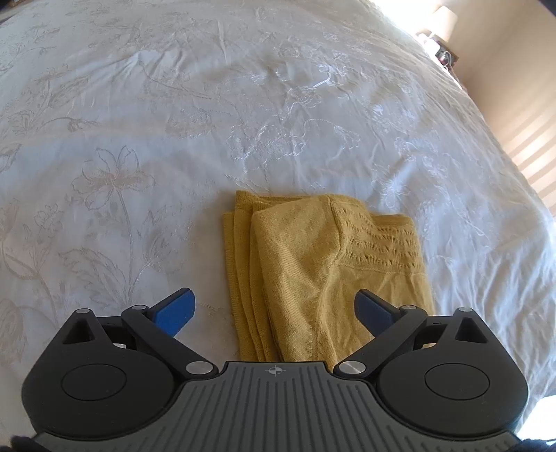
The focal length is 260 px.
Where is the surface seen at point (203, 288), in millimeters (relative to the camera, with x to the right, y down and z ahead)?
(-54, 42, 185)

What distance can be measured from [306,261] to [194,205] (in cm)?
10.1

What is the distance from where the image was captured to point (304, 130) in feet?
0.962

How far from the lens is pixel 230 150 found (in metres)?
0.242

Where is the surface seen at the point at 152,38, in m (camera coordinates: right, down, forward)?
(-0.195, -0.306, 0.288)

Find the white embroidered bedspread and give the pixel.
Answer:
[156, 146]

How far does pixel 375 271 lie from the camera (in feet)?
0.730

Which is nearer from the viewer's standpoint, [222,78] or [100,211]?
[100,211]

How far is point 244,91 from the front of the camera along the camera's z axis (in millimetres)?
291

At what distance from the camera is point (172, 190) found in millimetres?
203

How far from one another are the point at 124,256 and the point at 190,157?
0.349ft

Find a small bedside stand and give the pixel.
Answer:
[453, 55]

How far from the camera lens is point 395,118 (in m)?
0.408

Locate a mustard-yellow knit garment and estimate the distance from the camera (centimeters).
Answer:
(313, 271), 19.7 centimeters

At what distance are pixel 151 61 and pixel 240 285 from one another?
1.020 ft

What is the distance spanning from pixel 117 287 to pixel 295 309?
0.427 feet

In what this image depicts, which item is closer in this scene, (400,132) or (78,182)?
(78,182)

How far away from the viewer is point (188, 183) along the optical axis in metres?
0.212

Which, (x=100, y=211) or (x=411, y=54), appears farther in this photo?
(x=411, y=54)

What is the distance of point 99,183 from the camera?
18.1 centimetres
